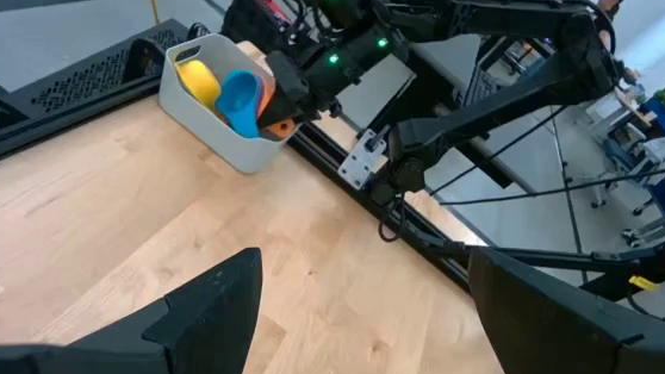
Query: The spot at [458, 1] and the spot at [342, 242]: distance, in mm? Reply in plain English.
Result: Around 350mm, point to point.
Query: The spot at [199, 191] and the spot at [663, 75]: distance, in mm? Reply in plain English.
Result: Around 5882mm, point to point.
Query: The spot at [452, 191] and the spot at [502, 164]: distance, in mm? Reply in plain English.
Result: Around 1680mm, point to point.
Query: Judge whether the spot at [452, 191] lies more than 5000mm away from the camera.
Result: No
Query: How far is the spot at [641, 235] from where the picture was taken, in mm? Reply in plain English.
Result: I'd estimate 4272mm.
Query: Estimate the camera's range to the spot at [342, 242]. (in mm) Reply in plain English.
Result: Around 585mm.
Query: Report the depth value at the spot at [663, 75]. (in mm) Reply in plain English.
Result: It's roughly 4541mm from the lens.
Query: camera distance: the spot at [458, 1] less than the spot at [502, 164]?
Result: Yes
